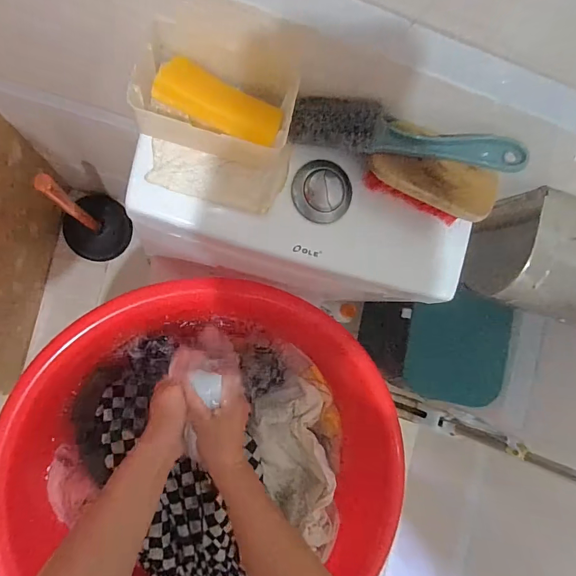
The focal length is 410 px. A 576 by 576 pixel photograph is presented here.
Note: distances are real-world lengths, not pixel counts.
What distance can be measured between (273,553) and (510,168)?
431 mm

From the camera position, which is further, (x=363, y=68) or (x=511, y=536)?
(x=511, y=536)

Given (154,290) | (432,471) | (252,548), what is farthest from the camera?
(432,471)

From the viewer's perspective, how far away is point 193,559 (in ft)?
1.786

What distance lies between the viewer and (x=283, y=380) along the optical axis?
0.614 metres

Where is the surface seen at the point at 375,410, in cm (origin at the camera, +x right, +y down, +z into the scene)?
(12.0, 17.3, 58.1)

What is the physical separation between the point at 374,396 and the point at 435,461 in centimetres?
73.7

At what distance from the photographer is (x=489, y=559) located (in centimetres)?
96.2

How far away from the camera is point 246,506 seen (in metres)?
0.433

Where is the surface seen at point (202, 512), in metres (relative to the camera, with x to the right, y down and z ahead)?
(-0.116, 0.302, 0.532)

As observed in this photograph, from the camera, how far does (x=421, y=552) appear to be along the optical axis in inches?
45.21

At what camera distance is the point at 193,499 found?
0.538 metres

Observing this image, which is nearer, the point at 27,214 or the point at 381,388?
the point at 381,388

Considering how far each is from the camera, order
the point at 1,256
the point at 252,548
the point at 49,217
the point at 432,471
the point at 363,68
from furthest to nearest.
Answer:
1. the point at 432,471
2. the point at 49,217
3. the point at 1,256
4. the point at 252,548
5. the point at 363,68

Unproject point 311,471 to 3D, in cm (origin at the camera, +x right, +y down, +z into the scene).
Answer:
(3.3, 27.1, 60.0)

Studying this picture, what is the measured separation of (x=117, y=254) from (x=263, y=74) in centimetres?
78.1

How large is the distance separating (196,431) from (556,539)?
0.805m

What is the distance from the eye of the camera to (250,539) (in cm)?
42.1

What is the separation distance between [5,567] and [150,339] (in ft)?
1.040

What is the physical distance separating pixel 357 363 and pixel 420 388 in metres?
0.187

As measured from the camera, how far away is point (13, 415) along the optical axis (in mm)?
447

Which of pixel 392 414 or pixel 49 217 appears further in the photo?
pixel 49 217

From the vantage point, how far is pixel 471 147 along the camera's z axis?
1.189 ft
